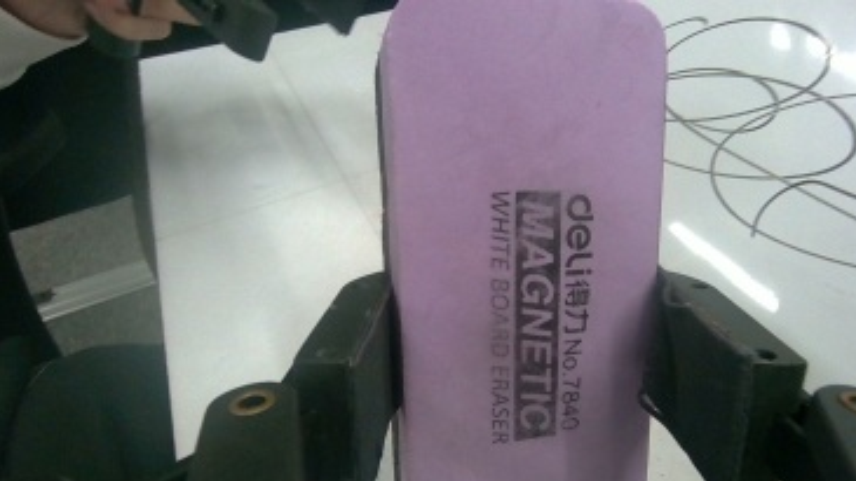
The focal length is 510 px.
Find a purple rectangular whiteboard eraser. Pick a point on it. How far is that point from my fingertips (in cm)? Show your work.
Where the fingertips would meet: pixel (517, 310), depth: about 11.2 cm
Purple rectangular whiteboard eraser: pixel (521, 80), depth: about 8.1 cm
Forward = object depth - fingertip depth = 8.1 - 11.2 = -3.1 cm
Right of the fingertips: about -0.2 cm
Down from the fingertips: about -3.8 cm
Distance = sqrt(forward^2 + right^2 + down^2) = sqrt((-3.1)^2 + (-0.2)^2 + (-3.8)^2) = 4.9 cm
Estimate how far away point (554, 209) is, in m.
0.084
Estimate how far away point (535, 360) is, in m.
0.087
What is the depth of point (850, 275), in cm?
15.9
